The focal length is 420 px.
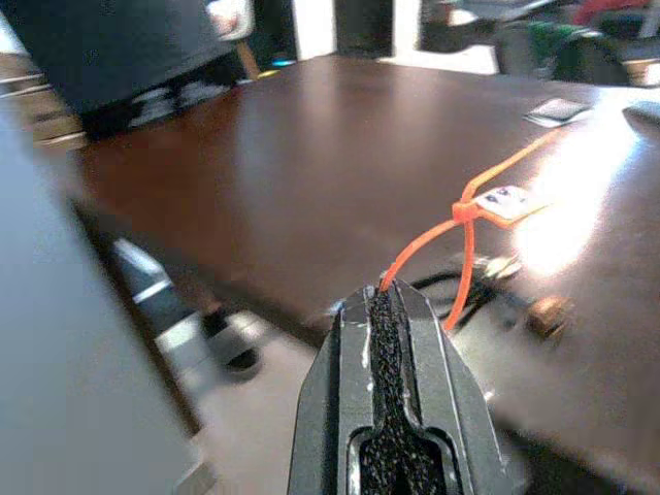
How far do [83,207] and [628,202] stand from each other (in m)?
0.60

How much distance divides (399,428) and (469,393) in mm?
15

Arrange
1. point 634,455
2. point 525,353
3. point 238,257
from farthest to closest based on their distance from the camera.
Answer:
point 238,257 → point 525,353 → point 634,455

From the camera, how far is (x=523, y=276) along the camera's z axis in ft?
1.06

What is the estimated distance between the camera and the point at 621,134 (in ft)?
1.79

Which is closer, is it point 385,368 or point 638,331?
point 385,368

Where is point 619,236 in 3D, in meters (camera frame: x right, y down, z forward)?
(0.256, -0.011, 0.367)

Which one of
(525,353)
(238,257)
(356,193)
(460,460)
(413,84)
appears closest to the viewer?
(460,460)

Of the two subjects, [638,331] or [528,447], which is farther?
[638,331]

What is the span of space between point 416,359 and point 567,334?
9.80 inches

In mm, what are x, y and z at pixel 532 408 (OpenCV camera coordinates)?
(116, 92, 238)

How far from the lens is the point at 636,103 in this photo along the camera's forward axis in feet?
2.02

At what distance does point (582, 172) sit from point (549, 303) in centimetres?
24.5

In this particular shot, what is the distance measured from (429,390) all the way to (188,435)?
3.154 ft

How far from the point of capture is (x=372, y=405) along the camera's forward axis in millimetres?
70

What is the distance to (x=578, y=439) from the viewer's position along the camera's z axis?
0.728ft

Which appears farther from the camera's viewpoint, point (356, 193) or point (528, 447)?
point (356, 193)

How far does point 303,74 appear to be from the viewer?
889mm

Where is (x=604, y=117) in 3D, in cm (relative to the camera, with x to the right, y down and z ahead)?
(39.5, -19.2, 59.6)

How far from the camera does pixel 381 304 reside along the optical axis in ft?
0.31

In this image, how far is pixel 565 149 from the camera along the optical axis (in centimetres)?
51.8

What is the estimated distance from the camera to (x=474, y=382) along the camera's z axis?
7.5 cm

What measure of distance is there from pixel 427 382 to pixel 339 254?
0.30 meters
